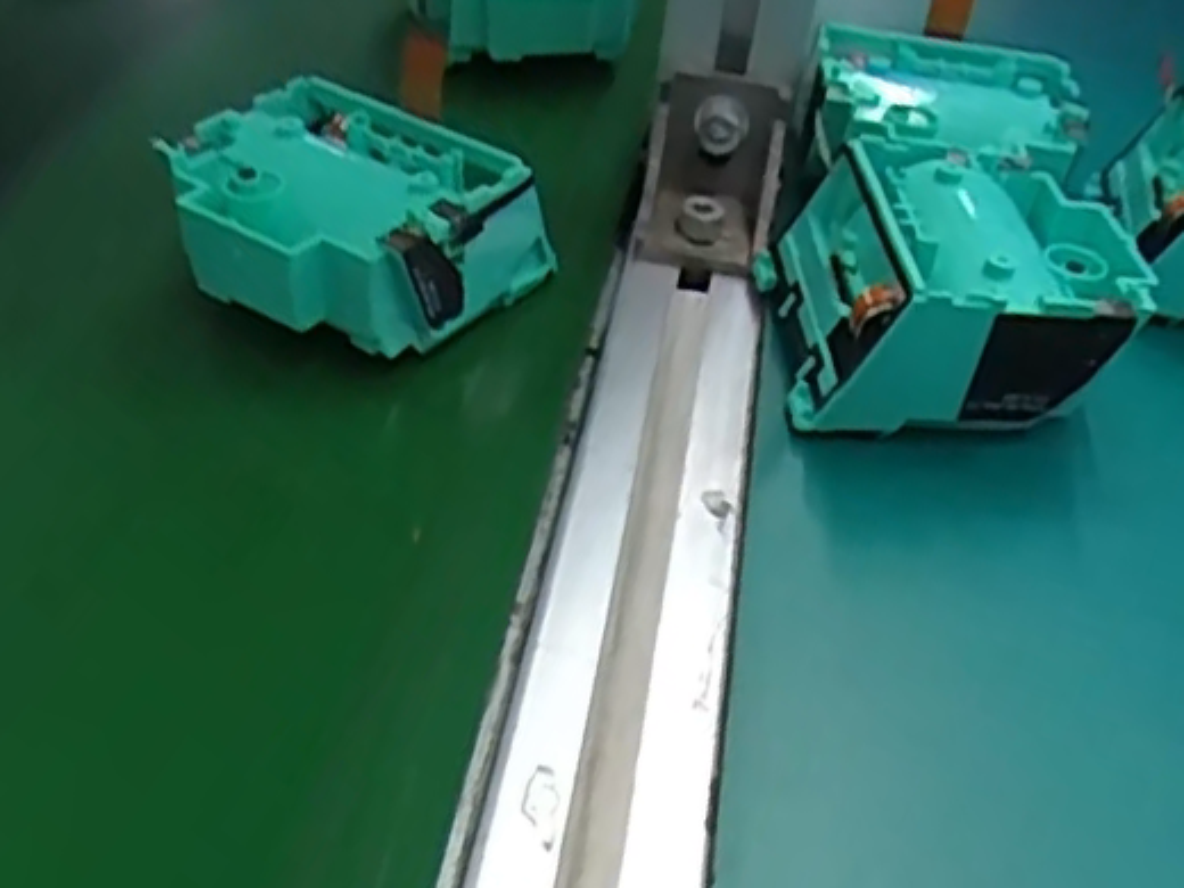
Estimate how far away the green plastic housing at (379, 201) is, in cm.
31.7
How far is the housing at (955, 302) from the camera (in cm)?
31.1
